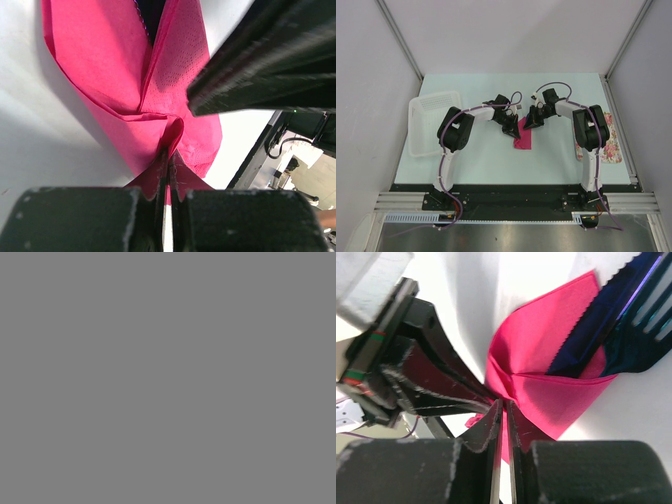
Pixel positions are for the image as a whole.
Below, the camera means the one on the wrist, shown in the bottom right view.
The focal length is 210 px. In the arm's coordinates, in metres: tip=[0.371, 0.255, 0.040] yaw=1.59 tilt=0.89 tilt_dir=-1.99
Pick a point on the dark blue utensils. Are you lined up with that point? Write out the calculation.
Dark blue utensils: at (630, 315)
Where the gripper would land if lowered vertically: (526, 390)
Error right in the image: about 0.057 m
Error up in the image: about 0.070 m
Image right, in the arm's axes = (cos(yaw), sin(yaw)) = (cos(1.59), sin(1.59)) = (-0.019, 1.000)
Image up, in the arm's axes = (-sin(yaw), cos(yaw)) = (-1.000, -0.019)
Move = error right * image right + error up * image up = 0.057 * (-0.019, 1.000) + 0.070 * (-1.000, -0.019) = (-0.071, 0.056) m
Goal = tip + move = (0.371, 0.255) + (-0.071, 0.056) = (0.300, 0.311) m
Length of the move = sqrt((-0.071)^2 + 0.056^2) = 0.090 m
Lined up (within 0.02 m)? 0.090 >= 0.02, so no
